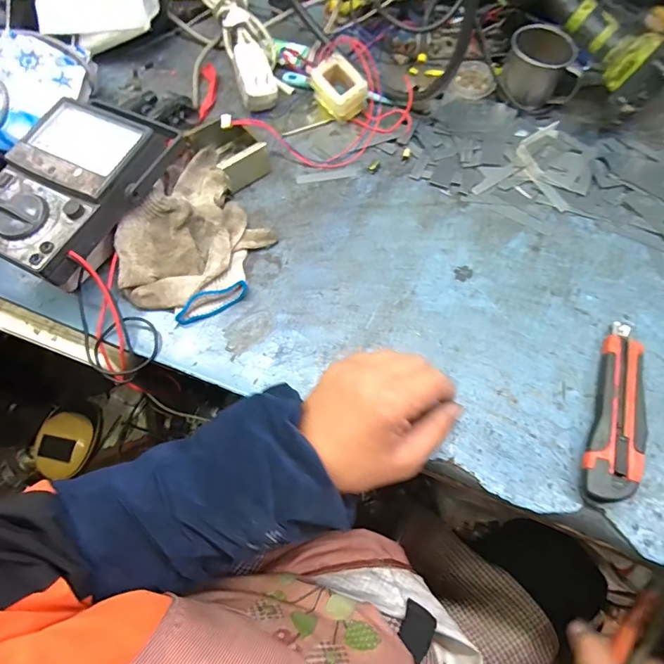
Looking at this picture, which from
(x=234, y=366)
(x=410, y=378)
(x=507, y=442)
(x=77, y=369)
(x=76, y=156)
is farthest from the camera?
(x=77, y=369)

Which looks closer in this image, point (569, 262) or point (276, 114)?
point (569, 262)

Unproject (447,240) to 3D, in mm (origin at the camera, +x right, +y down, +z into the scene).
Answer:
(119, -95, 447)

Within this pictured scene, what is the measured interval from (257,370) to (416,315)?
157 mm

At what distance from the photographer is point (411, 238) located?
1.474 ft

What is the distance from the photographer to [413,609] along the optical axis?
1.351ft

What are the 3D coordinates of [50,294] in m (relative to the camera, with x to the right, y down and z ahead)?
(-0.282, -0.038, 0.434)

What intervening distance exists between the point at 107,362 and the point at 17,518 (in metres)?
0.16

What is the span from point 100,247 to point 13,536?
0.26 m

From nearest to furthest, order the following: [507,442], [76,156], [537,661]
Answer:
[507,442]
[76,156]
[537,661]

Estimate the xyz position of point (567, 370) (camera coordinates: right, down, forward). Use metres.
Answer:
(0.208, 0.034, 0.384)

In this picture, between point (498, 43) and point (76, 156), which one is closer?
point (76, 156)

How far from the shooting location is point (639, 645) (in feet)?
1.37

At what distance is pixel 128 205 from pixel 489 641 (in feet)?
2.07

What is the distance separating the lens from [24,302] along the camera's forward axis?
1.453 feet

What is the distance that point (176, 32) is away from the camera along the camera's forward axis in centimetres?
59.5

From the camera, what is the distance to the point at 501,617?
540mm

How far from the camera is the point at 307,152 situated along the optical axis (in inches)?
19.61

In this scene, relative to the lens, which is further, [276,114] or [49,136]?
[276,114]

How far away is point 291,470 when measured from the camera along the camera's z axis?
0.995 feet

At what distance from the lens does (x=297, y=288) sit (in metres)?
0.43

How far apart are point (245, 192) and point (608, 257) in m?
0.38

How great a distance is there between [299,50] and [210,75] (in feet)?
0.39
